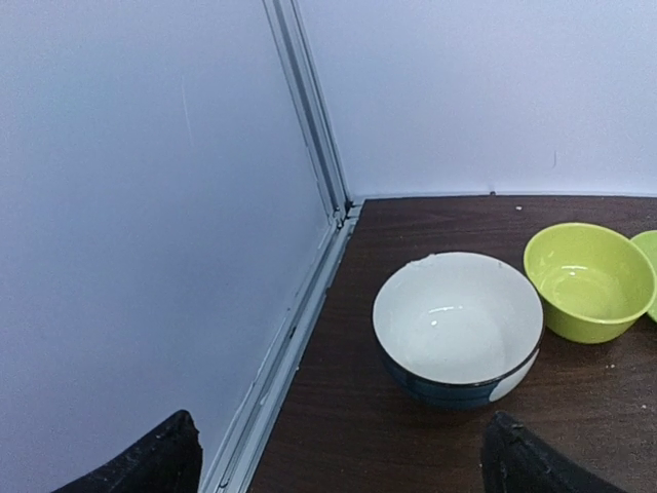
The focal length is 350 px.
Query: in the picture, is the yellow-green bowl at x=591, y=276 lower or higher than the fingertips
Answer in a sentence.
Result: In the picture, the yellow-green bowl at x=591, y=276 appears higher than the fingertips.
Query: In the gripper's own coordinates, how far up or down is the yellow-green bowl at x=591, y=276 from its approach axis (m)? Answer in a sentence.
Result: Shift 0.032 m down.
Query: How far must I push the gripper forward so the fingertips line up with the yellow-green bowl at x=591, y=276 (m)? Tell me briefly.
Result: About 0.160 m.
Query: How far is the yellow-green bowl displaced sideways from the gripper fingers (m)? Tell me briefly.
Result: Something like 0.223 m to the right.
